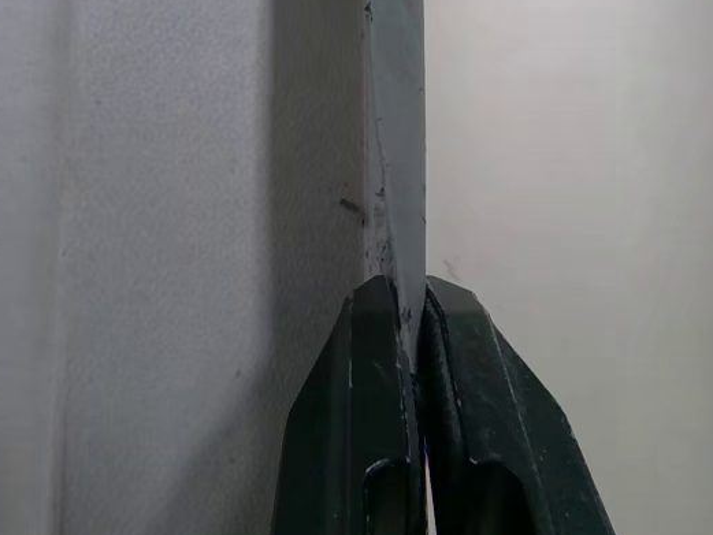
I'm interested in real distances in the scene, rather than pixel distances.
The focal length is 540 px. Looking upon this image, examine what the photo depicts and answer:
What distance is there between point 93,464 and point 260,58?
0.088 m

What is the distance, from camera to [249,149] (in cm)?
11.2

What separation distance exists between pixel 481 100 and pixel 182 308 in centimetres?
7.7

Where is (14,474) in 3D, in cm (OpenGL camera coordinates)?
(-6.5, -4.0, -10.3)

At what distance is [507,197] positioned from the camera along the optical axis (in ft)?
0.379

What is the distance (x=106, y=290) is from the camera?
0.106m

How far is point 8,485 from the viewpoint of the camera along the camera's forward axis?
102 mm

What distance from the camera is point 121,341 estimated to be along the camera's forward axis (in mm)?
105

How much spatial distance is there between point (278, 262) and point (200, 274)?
0.051ft

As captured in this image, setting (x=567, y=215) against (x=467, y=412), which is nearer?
(x=467, y=412)

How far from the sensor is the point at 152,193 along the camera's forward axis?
0.109 m

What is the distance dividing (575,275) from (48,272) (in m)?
0.109

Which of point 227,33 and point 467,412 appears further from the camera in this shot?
point 227,33

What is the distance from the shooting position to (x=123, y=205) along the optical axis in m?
0.109

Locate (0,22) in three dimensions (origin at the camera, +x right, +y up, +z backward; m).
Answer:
(-0.076, 0.052, -0.111)

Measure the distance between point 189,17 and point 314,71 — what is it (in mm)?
29

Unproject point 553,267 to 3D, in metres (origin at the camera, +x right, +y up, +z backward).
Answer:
(0.042, 0.000, -0.115)

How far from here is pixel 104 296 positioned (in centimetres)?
10.6

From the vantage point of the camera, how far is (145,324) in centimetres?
10.6

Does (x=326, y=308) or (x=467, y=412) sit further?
(x=326, y=308)
